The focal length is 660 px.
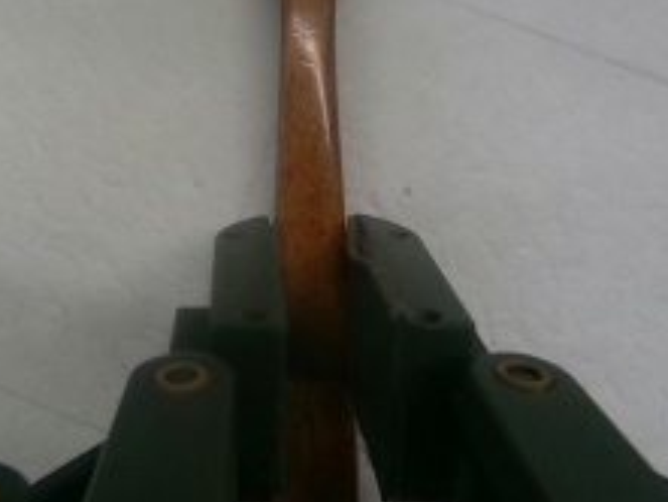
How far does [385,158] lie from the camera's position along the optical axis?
117 mm

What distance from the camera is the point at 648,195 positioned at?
12.2 cm

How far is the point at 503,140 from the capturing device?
0.119 m

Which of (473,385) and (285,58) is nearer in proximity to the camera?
(473,385)

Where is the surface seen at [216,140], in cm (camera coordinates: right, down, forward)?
(-2.1, -1.9, 11.4)

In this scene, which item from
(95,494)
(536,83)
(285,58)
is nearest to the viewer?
(95,494)

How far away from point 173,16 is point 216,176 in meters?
0.030

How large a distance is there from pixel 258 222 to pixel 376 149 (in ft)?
0.089

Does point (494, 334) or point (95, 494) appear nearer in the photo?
point (95, 494)

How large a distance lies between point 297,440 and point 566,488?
4.0cm

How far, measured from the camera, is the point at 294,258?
91 millimetres

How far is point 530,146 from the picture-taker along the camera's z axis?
12.0cm

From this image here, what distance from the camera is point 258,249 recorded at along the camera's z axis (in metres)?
0.087

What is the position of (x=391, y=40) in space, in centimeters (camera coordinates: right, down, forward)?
(1.0, -3.7, 11.8)

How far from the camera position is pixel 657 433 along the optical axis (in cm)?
12.0

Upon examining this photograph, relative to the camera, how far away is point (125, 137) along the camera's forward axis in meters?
0.112

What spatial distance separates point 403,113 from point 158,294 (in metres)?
0.053

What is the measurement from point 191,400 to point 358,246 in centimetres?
3.4

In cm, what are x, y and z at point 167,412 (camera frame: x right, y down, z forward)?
(-1.6, 1.6, 6.2)

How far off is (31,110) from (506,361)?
3.49 inches

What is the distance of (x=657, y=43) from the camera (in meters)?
0.123

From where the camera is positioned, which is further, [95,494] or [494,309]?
[494,309]

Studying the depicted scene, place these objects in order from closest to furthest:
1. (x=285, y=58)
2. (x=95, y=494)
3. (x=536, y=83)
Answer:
(x=95, y=494)
(x=285, y=58)
(x=536, y=83)
